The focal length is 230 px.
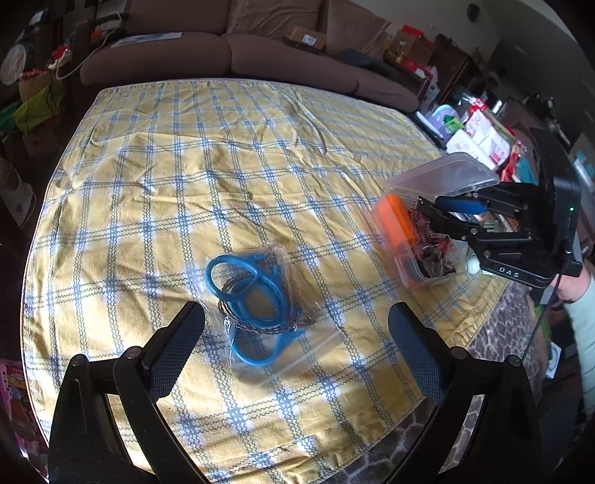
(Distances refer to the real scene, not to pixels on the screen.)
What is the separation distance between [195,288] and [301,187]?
0.14m

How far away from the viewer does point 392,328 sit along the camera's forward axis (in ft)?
0.34

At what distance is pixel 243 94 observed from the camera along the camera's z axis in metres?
0.31

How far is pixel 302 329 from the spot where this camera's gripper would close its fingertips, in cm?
2.6

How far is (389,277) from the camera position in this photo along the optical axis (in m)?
0.19

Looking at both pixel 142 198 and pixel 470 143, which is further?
pixel 470 143

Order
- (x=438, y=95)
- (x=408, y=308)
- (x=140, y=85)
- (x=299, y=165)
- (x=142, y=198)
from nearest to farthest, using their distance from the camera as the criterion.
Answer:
(x=408, y=308)
(x=142, y=198)
(x=299, y=165)
(x=140, y=85)
(x=438, y=95)

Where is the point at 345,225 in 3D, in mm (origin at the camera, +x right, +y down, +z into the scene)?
(46, -13, 211)

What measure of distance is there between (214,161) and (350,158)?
176 mm

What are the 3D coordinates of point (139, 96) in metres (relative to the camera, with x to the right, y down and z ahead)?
(-0.241, -0.221, 0.239)

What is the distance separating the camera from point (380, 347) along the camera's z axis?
14.9cm

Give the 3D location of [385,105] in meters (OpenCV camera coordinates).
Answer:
(0.526, -0.789, 1.112)

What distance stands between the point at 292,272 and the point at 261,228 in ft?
0.14

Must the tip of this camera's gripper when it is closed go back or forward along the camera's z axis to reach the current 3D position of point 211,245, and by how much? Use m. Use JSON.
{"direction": "forward", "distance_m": 0.027}

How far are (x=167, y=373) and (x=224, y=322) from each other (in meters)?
0.06

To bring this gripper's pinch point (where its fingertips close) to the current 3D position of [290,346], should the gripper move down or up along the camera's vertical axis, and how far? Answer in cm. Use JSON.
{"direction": "down", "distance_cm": 3.2}

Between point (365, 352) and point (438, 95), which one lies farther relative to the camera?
point (438, 95)

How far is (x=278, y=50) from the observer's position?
2.363ft

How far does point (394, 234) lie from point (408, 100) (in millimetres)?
1443

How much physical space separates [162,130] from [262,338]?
0.761 ft

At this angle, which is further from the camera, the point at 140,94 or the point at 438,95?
the point at 438,95

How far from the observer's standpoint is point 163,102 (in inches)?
9.56

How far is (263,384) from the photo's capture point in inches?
4.41

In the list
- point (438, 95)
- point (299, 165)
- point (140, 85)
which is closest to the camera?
point (299, 165)

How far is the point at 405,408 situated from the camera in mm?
125

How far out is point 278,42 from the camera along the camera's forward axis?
77.7 centimetres

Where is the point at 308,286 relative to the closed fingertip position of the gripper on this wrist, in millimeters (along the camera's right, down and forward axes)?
(9, -1, 32)
